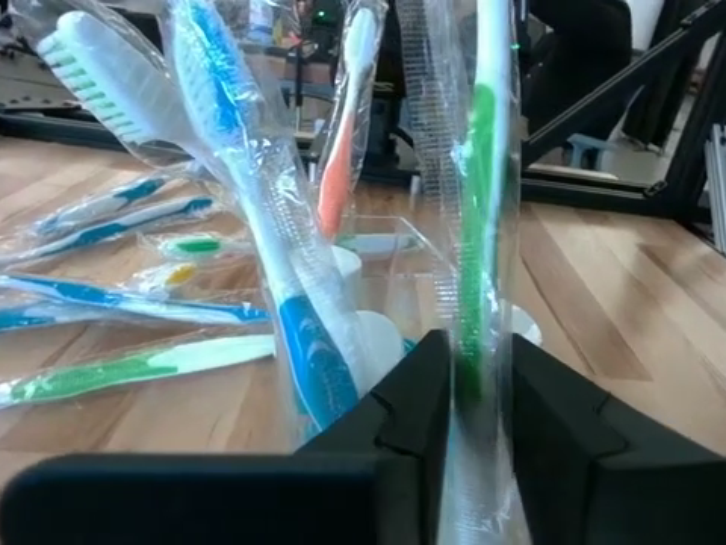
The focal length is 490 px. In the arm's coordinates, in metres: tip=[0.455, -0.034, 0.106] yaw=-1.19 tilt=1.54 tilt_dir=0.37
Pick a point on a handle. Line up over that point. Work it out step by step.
Handle: at (474, 327)
Going straight down, the gripper lands at: (473, 361)
Error right in the image: about -0.003 m
Error up in the image: about -0.011 m (measured parallel to the ground, though from here the point appears above the landing spot)
Image right, in the arm's axes = (cos(yaw), sin(yaw)) = (cos(-1.19), sin(-1.19)) = (0.372, -0.928)
Image up, in the arm's axes = (-sin(yaw), cos(yaw)) = (0.928, 0.372)
Move = error right * image right + error up * image up = -0.003 * (0.372, -0.928) + (-0.011) * (0.928, 0.372) = (-0.011, -0.001) m
New position = tip + move = (0.455, -0.034) + (-0.011, -0.001) = (0.444, -0.035) m
Length of the move = sqrt((-0.011)^2 + (-0.001)^2) = 0.011 m
Lined up to begin with (within 0.02 m)? 0.011 < 0.02, so yes
